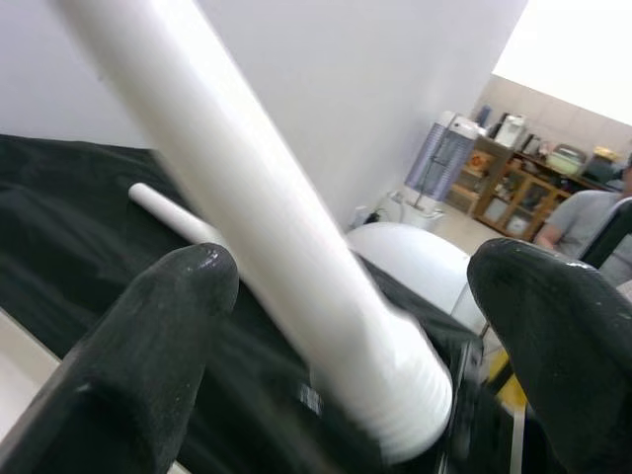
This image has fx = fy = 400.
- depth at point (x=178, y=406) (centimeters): 6.8
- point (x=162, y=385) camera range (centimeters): 6.1
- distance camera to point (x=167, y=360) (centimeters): 6.3
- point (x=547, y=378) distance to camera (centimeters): 7.4
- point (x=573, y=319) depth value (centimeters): 6.7
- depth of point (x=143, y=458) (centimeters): 6.0
